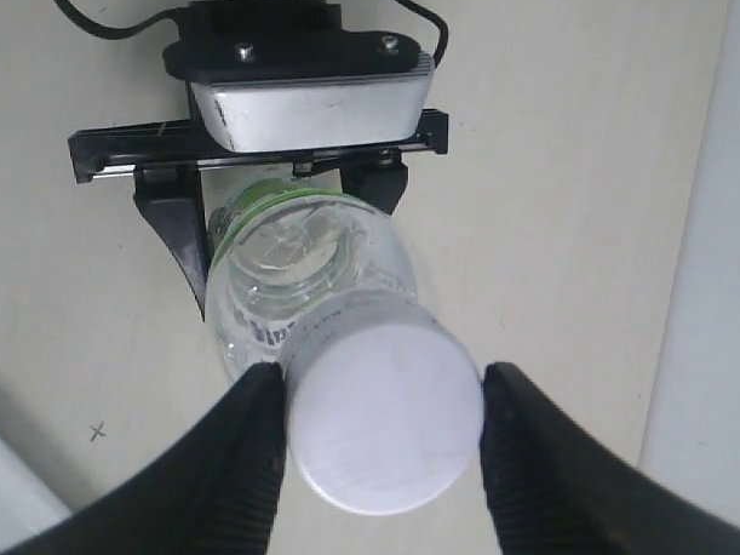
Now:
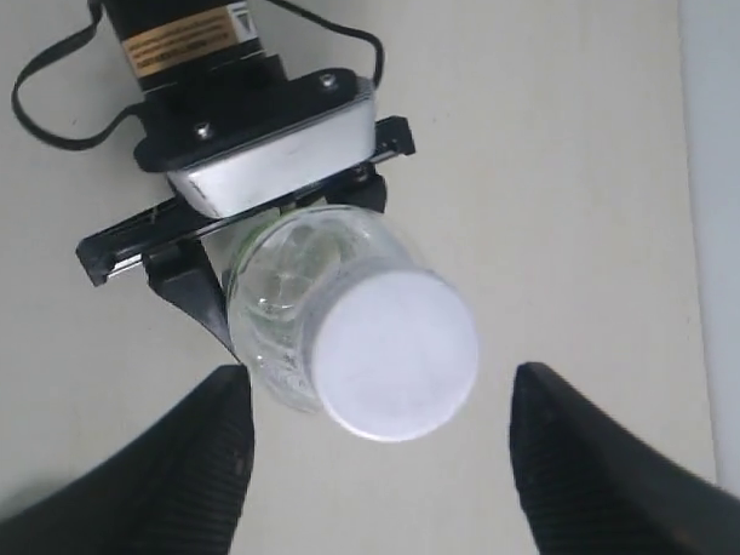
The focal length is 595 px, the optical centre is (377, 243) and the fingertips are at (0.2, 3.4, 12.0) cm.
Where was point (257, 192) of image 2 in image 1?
[280, 137]
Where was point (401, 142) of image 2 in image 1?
[436, 137]
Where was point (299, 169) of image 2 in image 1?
[332, 126]
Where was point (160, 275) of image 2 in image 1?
[148, 194]
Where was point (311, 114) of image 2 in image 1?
[363, 72]
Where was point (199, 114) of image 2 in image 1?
[242, 37]
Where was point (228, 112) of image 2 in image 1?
[276, 43]
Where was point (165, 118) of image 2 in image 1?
[206, 28]
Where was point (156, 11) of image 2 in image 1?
out of view
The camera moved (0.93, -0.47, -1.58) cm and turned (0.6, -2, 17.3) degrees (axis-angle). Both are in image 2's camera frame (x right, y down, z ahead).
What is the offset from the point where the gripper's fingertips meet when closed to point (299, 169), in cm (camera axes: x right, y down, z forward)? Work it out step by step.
Same point in image 1: (332, 126)
Lens distortion: small
With the camera's turn undone = (332, 126) rotated by (-0.6, 2, -17.3) degrees = (321, 148)
Disparity in x = 321 - 299 = 22 px
Pixels from centre = 321 - 377 = -56 px
Depth = (focal length * move right - pixels from centre * move ahead) / disparity = (595 * 0.93 - (-56) * (-1.58)) / 22 = (553.35 - 88.48) / 22 = 464.87 / 22 = 21.1 cm
Right of the camera = (x - centre x) * depth / focal length = (299 - 377) * 21.1 / 595 = -2.8 cm
Down from the camera = (y - centre y) * depth / focal length = (169 - 243) * 21.1 / 595 = -2.6 cm
Offset = (right, down, depth) - fingertips = (-2.8, -2.6, 21.1) - (0.2, 3.4, 12.0) = (-3.0, -6.0, 9.1) cm
Between the fingers? no
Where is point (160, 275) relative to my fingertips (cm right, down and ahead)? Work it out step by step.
Same point in image 1: (148, 194)
Lens distortion: small
With the camera's turn undone = (148, 194) rotated by (-0.6, 2, -17.3) degrees = (168, 267)
Disparity in x = 168 - 160 = 8 px, too small to triangulate
Depth by eye ≈ 26.5 cm
Right of the camera = (x - centre x) * depth / focal length = (160 - 377) * 26.5 / 595 = -9.7 cm
Down from the camera = (y - centre y) * depth / focal length = (275 - 243) * 26.5 / 595 = 1.4 cm
Offset = (right, down, depth) - fingertips = (-9.7, 1.4, 26.5) - (0.2, 3.4, 12.0) = (-9.9, -2.0, 14.5) cm
Between the fingers? no
